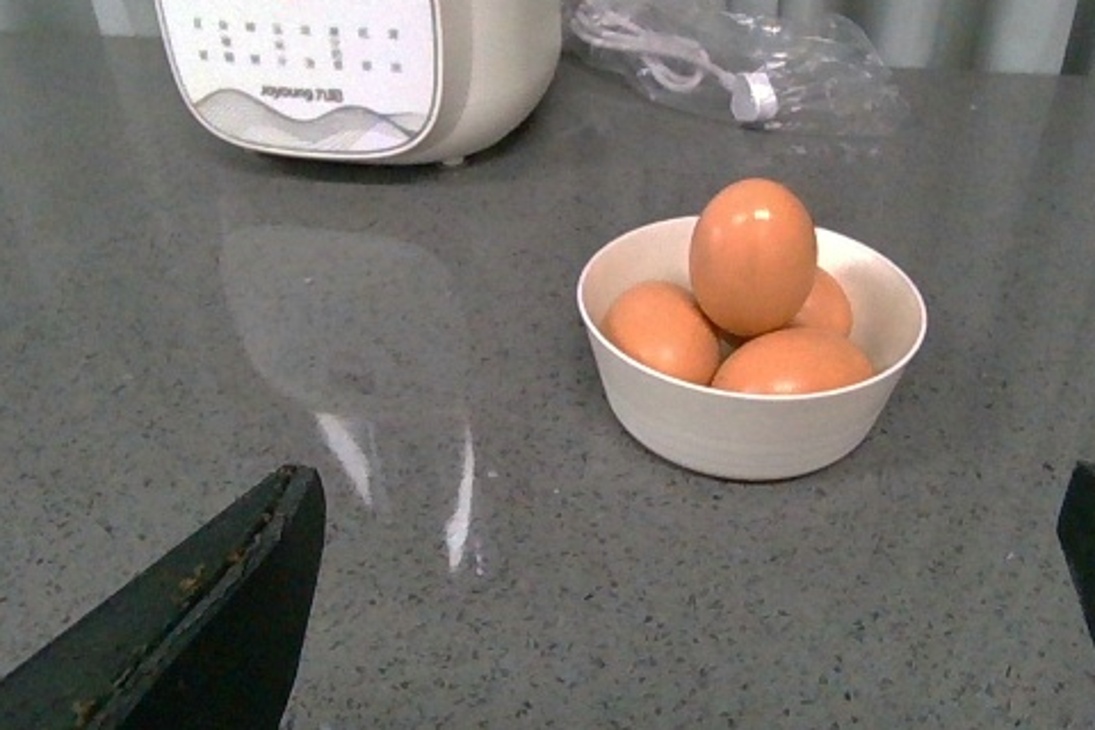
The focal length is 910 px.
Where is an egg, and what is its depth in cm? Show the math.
Position in the image: (753, 240)
Edges: (752, 179), (752, 336)
Apparent span = 336 − 179 = 157 px
True span ≈ 5.2 cm
Depth = focal length × true span ÷ apparent span = 910 × 5.2 ÷ 157 = 30.1 cm
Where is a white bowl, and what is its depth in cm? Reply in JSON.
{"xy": [744, 436], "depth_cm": 28.1}
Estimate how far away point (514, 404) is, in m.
0.336
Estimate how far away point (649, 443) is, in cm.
30.7
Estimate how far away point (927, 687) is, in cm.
23.7
